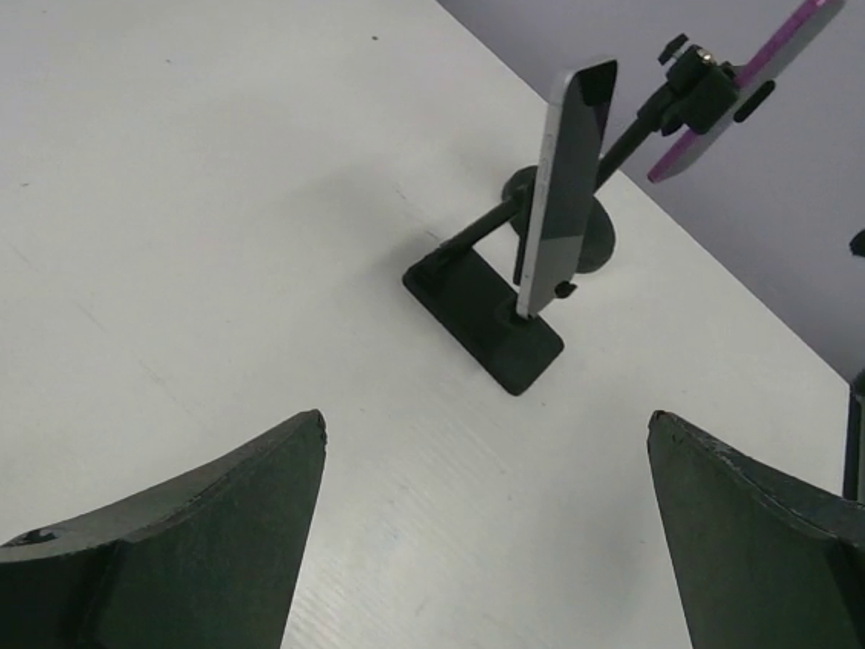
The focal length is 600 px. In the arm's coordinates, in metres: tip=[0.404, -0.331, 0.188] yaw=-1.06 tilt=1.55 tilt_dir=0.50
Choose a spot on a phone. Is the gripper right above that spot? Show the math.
Phone: pixel (582, 95)
Going straight down, the gripper lands at: (297, 599)
Offset right in the picture ≈ 0.055 m
Offset up in the picture ≈ 0.208 m
Picture right, in the arm's axes = (cos(yaw), sin(yaw)) = (cos(-1.06), sin(-1.06)) = (0.489, -0.872)
Picture up, in the arm's axes = (-sin(yaw), cos(yaw)) = (0.872, 0.489)
Move = offset right · picture right + offset up · picture up = 0.055 · (0.489, -0.872) + 0.208 · (0.872, 0.489) = (0.208, 0.054) m
Goal = tip + move = (0.404, -0.331) + (0.208, 0.054) = (0.612, -0.277) m
Length of the move = √(0.208² + 0.054²) = 0.215 m
Lined up (within 0.02 m)? 0.215 ≥ 0.02, so no
